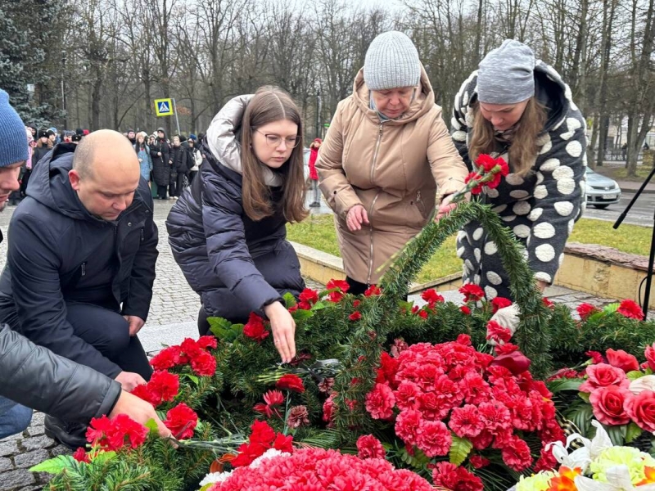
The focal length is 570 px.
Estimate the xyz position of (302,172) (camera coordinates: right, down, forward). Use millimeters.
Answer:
(-112, -330, 2572)

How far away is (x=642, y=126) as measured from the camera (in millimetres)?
25531

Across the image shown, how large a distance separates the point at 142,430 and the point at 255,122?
1.35m

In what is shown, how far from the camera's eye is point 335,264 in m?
6.42

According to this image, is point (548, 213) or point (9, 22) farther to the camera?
point (9, 22)

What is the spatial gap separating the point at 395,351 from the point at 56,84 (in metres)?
23.6

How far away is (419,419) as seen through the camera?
1.49 m

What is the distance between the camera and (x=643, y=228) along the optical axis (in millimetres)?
9406

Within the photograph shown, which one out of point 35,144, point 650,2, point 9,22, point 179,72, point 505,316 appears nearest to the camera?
point 505,316

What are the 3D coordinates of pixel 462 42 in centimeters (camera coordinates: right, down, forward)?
(587, -884, 2491)

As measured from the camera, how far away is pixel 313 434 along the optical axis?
5.69ft

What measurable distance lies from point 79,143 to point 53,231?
36 centimetres

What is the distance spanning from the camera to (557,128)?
7.75ft

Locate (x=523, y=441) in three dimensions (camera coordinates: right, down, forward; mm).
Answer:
(511, 511, 1487)

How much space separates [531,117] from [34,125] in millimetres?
19238

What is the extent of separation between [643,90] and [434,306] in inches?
976

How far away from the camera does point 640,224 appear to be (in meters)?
12.2

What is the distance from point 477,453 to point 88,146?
5.69ft

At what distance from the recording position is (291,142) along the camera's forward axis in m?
2.41

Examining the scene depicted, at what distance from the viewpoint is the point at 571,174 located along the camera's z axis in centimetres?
233

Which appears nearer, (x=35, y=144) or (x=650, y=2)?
(x=35, y=144)

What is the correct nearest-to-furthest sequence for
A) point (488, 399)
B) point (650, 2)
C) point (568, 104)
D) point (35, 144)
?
point (488, 399) → point (568, 104) → point (35, 144) → point (650, 2)

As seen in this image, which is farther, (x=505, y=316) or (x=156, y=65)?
(x=156, y=65)
